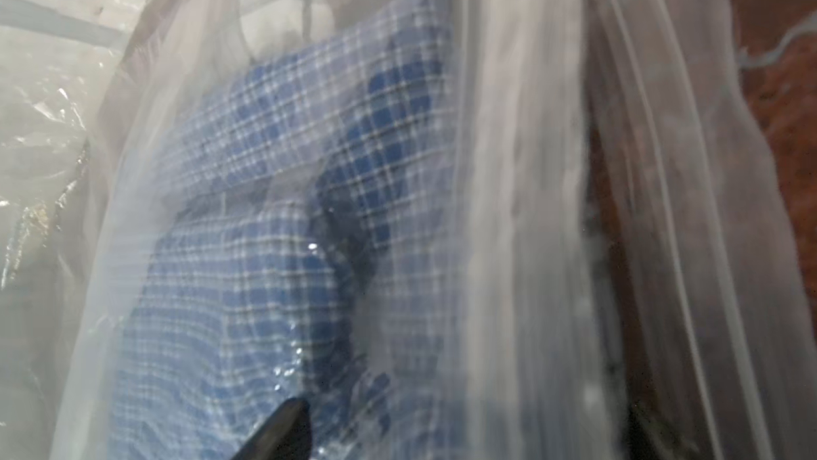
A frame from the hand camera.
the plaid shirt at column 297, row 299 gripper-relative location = left 4 centimetres / up 2 centimetres / forward 1 centimetre
